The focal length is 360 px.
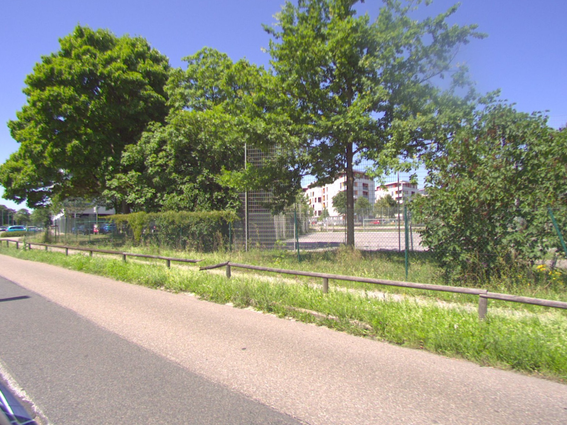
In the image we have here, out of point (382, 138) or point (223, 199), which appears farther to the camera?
point (223, 199)

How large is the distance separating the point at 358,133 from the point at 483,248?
5027 mm

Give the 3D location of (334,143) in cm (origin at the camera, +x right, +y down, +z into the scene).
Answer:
(232, -306, 1648)

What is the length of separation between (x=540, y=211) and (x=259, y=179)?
8.68 meters

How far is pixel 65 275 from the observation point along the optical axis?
33.3 ft

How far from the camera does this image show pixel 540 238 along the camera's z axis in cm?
671

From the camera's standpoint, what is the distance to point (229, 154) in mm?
22712

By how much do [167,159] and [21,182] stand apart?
1163 centimetres

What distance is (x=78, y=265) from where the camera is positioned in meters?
11.4

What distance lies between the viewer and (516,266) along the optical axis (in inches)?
281

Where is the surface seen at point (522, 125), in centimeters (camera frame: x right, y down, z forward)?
(489, -174, 735)

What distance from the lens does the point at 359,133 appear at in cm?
1351

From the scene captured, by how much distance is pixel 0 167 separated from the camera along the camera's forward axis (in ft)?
82.6

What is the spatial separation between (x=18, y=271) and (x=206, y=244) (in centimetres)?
873

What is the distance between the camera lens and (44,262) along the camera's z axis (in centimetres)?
1396

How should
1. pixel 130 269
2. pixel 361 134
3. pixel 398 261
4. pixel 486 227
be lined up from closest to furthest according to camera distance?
pixel 486 227, pixel 130 269, pixel 398 261, pixel 361 134

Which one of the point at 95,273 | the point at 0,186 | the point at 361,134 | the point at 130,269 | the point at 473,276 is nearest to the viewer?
the point at 473,276

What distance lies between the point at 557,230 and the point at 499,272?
1.46m

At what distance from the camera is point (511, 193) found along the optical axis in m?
6.89

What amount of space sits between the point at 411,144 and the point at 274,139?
5157mm

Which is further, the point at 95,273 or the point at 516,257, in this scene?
the point at 95,273

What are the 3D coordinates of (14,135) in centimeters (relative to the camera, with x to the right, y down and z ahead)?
(-1961, -543, 2630)

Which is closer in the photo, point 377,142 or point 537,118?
point 537,118
